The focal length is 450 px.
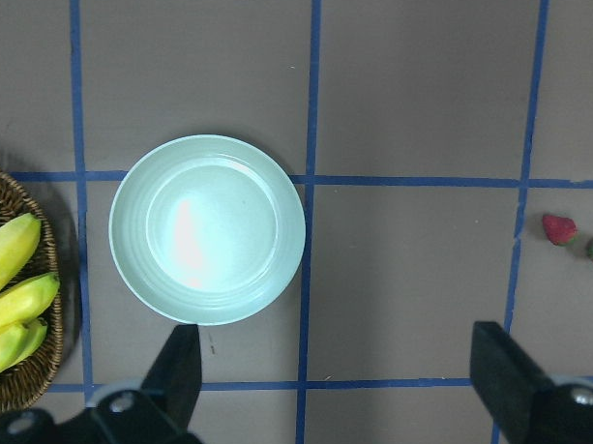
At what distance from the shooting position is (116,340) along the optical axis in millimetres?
499

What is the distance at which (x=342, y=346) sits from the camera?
1.712 ft

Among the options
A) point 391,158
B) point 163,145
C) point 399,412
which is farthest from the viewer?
point 399,412

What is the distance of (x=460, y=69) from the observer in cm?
49.0

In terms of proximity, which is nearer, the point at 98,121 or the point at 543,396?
the point at 543,396

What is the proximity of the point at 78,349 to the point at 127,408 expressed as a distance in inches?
17.99

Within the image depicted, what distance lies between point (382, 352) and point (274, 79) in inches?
13.00

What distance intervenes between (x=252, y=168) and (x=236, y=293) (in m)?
0.135

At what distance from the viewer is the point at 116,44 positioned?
0.459 m

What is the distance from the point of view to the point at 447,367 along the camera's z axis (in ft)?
1.759

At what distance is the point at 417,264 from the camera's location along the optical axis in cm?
51.6

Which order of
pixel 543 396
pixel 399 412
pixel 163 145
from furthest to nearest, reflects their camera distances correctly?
pixel 399 412 → pixel 163 145 → pixel 543 396

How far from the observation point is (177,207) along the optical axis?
18.82 inches

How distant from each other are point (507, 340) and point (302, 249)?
0.355 meters

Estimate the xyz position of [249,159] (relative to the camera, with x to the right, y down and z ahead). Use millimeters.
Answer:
(-49, -65, 469)

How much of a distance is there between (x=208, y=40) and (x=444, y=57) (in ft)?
0.823

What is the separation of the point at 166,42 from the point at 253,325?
1.032ft

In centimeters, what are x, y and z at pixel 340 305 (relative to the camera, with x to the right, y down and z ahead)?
(5.0, 9.5, 51.5)

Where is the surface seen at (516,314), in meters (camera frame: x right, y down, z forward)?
(0.262, 0.111, 0.535)

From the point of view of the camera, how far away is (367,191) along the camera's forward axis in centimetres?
50.0

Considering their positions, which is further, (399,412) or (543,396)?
(399,412)

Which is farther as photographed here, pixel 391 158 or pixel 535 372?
pixel 391 158

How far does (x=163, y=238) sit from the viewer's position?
48.2 cm
